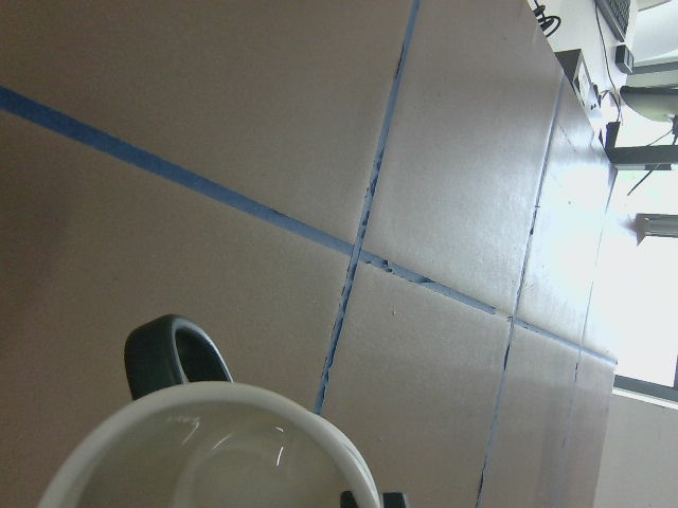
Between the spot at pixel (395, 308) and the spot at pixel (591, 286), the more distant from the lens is the spot at pixel (591, 286).
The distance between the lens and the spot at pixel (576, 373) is 1015 mm.
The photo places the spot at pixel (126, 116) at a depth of 270 mm.
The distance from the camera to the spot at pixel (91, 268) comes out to 265 mm.
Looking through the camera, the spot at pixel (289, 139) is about 361 mm away.
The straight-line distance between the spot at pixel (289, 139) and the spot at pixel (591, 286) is 890 mm.
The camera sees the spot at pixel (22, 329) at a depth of 243 mm.
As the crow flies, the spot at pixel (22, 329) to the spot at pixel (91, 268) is 44 mm.
